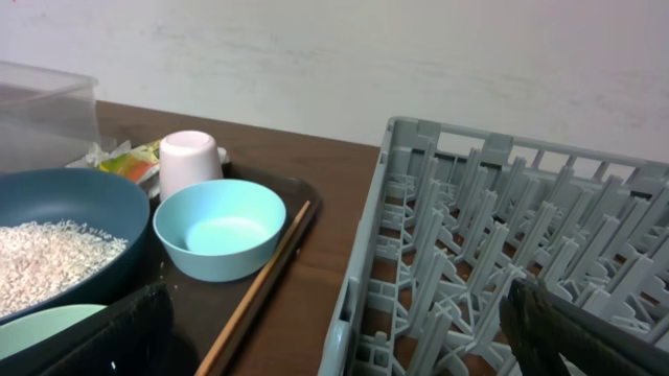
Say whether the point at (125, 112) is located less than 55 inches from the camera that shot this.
yes

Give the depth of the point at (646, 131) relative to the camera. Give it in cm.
52.4

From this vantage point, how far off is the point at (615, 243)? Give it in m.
0.367

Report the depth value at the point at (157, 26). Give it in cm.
58.7

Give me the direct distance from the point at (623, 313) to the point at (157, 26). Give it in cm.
74.0

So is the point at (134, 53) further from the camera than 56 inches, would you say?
no

